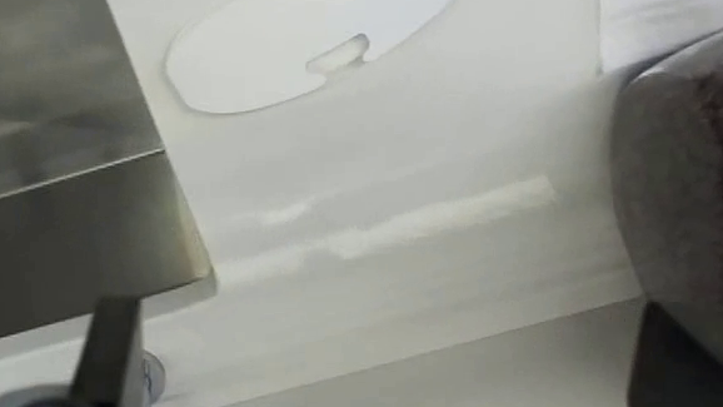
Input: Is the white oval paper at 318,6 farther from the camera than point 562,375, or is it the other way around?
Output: Point 562,375.
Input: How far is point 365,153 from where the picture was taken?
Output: 47.4 centimeters.
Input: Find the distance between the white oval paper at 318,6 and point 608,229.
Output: 22.6 centimeters.
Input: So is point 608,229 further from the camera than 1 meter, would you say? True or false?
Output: False.
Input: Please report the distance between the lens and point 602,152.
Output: 50.7 centimeters.
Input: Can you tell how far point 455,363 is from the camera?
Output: 57.5 centimeters.
